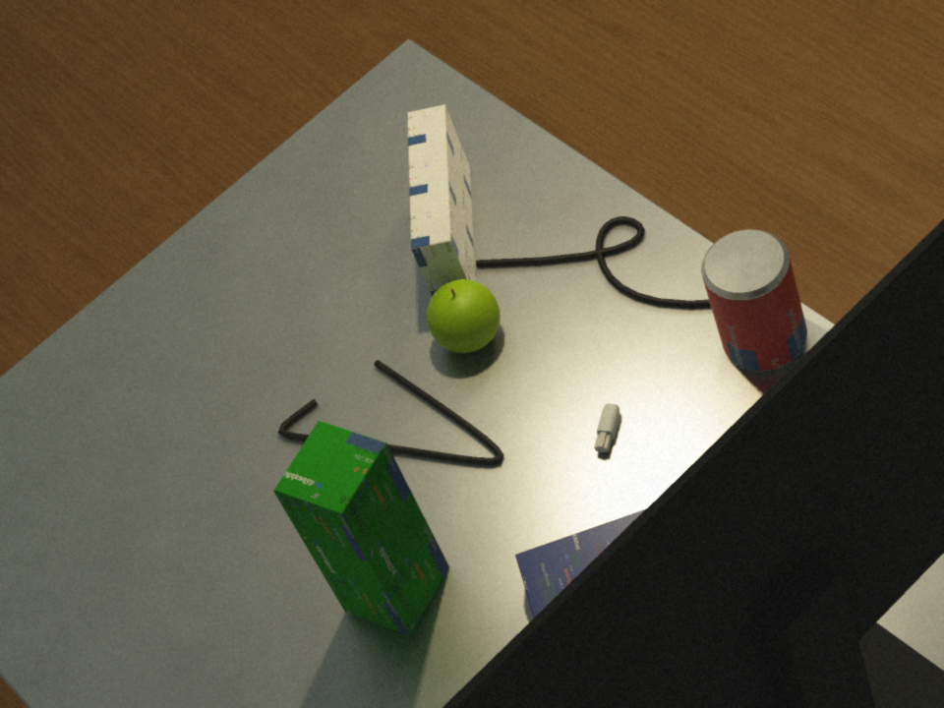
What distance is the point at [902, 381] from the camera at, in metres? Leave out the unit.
1.5

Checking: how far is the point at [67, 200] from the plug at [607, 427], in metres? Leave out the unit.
1.5

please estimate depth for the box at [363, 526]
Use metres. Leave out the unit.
1.8

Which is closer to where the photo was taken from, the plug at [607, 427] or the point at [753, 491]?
point at [753, 491]

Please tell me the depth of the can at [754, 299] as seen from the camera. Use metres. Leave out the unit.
1.9

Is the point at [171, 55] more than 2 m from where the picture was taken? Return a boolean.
true

